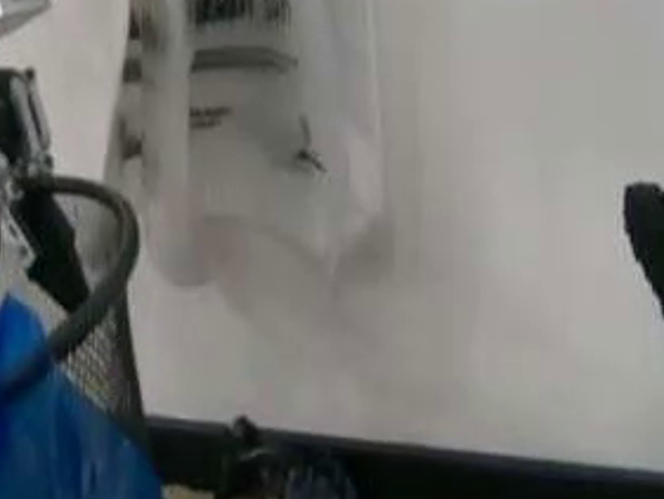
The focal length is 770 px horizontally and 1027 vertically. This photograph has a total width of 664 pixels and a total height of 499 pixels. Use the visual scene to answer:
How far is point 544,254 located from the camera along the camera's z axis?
535 millimetres

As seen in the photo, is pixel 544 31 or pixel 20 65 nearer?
pixel 544 31

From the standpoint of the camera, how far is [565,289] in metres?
0.54

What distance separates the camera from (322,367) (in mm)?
612

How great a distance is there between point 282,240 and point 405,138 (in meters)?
0.11

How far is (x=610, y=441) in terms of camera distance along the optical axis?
0.56m

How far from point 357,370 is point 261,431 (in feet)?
0.32

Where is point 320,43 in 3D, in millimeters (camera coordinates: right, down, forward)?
(-9, -88, 439)

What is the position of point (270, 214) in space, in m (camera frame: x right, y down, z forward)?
(-0.046, -0.019, 0.541)

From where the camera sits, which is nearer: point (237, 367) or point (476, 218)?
point (476, 218)

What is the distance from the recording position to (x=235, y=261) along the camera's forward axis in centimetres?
60.8

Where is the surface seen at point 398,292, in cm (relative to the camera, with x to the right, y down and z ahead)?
(4.5, 2.3, 57.3)

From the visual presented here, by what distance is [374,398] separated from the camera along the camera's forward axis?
0.60 m

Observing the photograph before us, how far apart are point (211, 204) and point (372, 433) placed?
0.18m

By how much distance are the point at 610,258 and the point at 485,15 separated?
0.472 ft

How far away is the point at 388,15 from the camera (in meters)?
0.52

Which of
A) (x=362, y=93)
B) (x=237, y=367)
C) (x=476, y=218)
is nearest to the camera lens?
(x=362, y=93)

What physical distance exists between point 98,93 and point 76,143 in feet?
0.14

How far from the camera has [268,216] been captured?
0.55 metres

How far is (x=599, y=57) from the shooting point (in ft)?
1.62

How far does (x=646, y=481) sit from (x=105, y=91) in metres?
0.45

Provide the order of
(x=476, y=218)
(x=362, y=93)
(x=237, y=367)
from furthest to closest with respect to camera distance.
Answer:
(x=237, y=367) > (x=476, y=218) > (x=362, y=93)

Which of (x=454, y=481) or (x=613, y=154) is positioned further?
(x=454, y=481)
